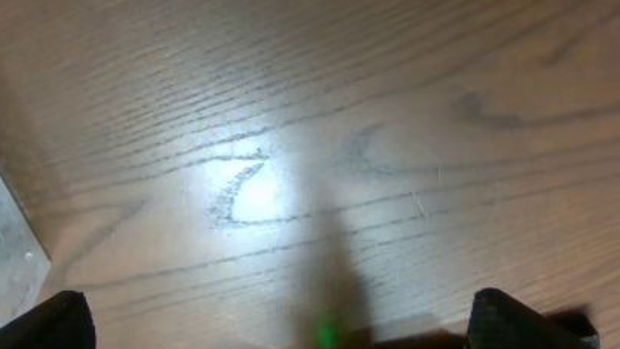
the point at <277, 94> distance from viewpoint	29.2 cm
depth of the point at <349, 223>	34.2 cm
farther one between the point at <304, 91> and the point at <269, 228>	the point at <269, 228>
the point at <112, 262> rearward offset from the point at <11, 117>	5.8 cm
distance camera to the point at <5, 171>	31.4 cm
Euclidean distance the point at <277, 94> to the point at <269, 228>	9.7 cm
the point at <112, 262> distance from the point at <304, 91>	18.6 cm
